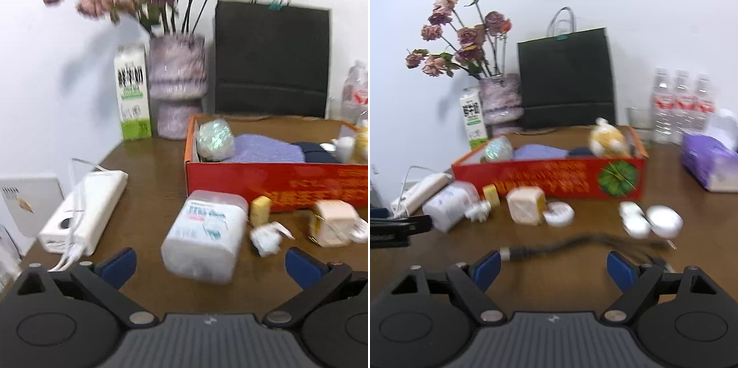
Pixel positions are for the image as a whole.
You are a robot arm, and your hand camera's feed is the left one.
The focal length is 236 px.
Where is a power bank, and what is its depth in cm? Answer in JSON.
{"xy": [88, 212], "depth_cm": 23.9}
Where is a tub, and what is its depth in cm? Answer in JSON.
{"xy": [206, 234], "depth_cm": 19.2}
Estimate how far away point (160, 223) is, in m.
0.269
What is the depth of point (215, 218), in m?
0.209
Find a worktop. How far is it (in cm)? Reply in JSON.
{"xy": [151, 182], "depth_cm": 35.0}
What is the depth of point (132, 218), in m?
0.276
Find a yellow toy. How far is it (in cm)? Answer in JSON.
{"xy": [367, 143], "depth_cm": 26.9}
